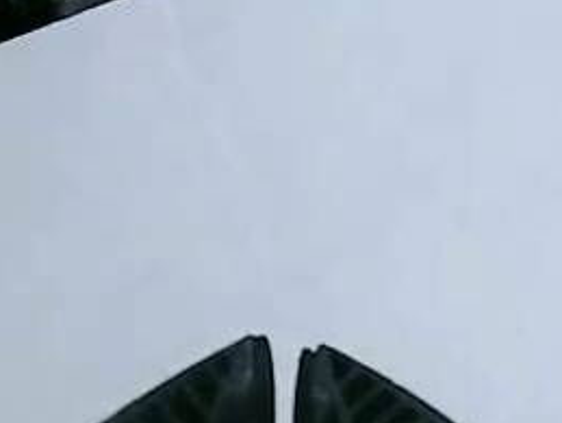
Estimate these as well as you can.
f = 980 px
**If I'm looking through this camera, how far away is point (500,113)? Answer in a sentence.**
The distance from the camera to point (500,113) is 33.4 centimetres.

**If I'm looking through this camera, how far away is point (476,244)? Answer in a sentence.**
The distance from the camera to point (476,244) is 29.9 centimetres.

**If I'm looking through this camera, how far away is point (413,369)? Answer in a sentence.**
The distance from the camera to point (413,369) is 27.5 centimetres.

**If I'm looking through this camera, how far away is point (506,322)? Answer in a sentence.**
The distance from the camera to point (506,322) is 27.8 centimetres.

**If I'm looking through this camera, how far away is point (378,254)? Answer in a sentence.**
The distance from the camera to point (378,254) is 30.5 centimetres.

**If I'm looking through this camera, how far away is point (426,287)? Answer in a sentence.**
The distance from the camera to point (426,287) is 29.3 centimetres.

